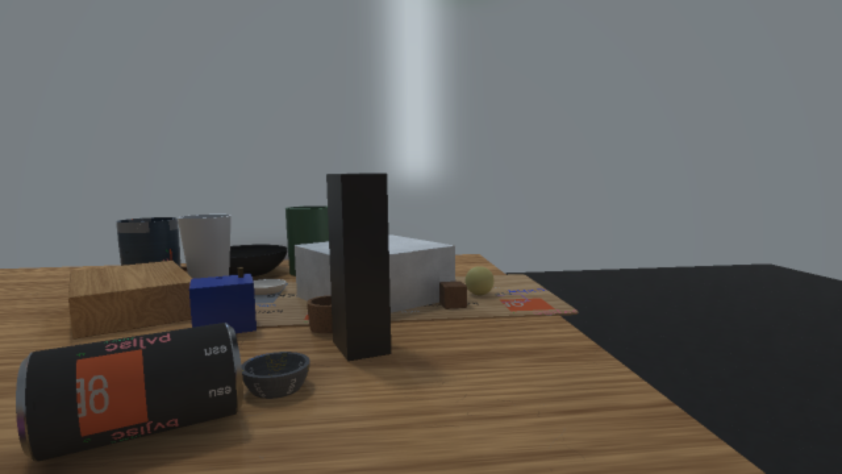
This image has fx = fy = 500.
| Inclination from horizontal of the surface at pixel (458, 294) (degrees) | 90° |
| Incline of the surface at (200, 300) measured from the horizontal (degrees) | 90° |
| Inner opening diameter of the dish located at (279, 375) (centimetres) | 4.8 centimeters |
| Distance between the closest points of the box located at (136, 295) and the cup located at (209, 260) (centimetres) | 1.3 centimeters |
